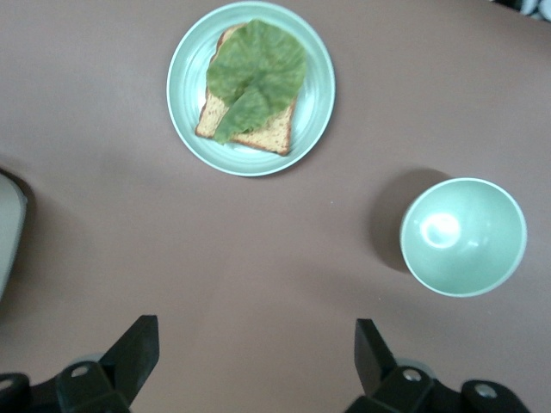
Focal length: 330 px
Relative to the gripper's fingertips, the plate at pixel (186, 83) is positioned 10.2 centimetres to the left, 19.4 centimetres up and 25.7 centimetres forward.
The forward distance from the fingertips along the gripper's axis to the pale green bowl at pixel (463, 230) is 24.6 centimetres.
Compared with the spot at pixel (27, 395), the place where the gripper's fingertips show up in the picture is higher.
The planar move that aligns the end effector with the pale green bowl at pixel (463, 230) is 23.7 centimetres to the right and 1.6 centimetres up.
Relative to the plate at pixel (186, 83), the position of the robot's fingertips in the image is lower.
